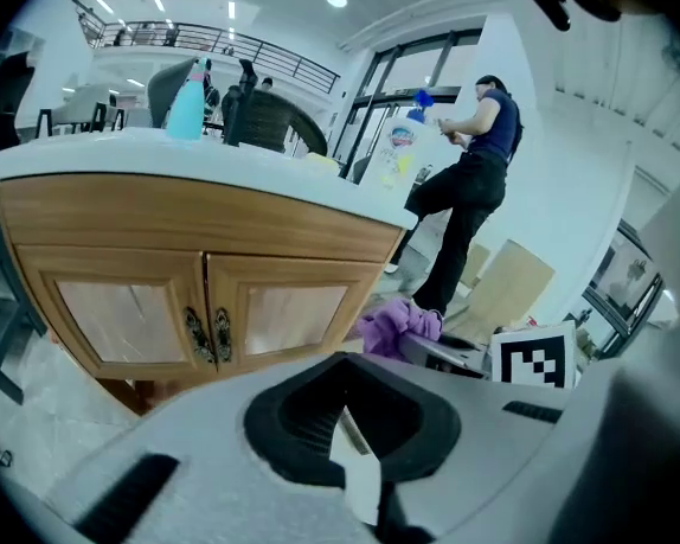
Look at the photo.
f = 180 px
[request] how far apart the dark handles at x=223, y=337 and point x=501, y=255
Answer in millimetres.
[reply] It's about 2436 mm.
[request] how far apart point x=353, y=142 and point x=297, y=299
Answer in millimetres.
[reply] It's about 5031 mm.
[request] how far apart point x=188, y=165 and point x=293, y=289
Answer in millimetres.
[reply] It's about 204 mm.
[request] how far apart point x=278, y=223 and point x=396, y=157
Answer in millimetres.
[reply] It's about 216 mm.
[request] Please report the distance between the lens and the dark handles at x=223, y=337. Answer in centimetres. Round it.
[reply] 24 cm or so.
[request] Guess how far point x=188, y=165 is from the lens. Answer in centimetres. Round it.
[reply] Around 11 cm.
